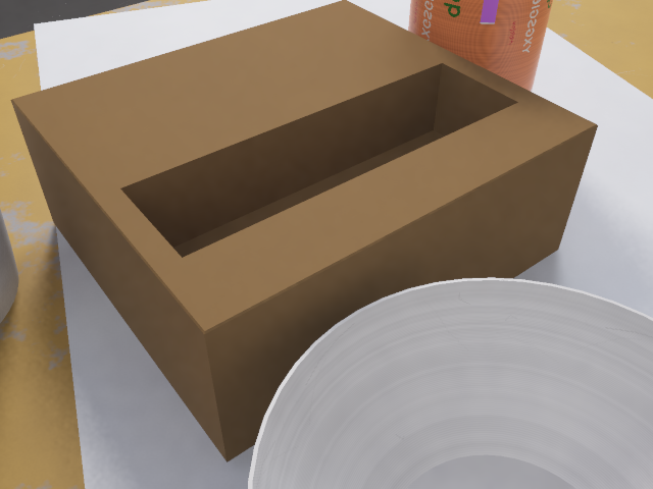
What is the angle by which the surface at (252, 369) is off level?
90 degrees
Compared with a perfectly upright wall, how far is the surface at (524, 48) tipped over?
0 degrees
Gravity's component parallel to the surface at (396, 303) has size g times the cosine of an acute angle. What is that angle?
8 degrees
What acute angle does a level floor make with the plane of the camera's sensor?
48 degrees
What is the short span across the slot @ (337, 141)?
4.1cm
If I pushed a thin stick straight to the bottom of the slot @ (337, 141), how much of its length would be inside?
3.3cm
